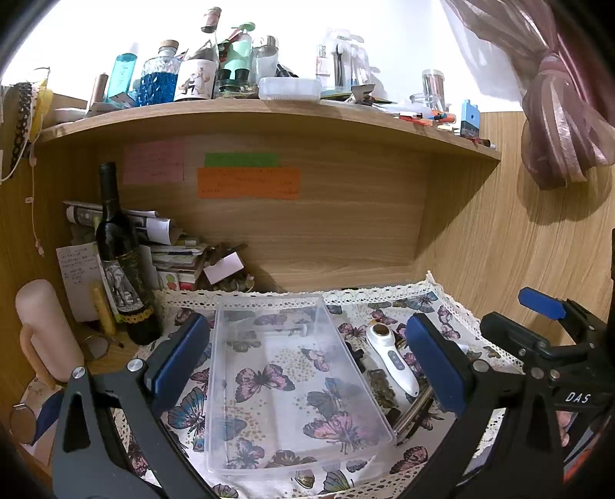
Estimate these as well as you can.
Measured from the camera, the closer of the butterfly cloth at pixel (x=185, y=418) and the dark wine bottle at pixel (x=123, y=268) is the butterfly cloth.
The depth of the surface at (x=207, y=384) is 258 millimetres.
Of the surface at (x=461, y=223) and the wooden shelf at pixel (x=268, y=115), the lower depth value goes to the wooden shelf at pixel (x=268, y=115).
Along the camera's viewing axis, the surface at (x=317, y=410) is 243 millimetres out.
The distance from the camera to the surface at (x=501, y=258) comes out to 315 millimetres.
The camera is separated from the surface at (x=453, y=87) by 365 millimetres.
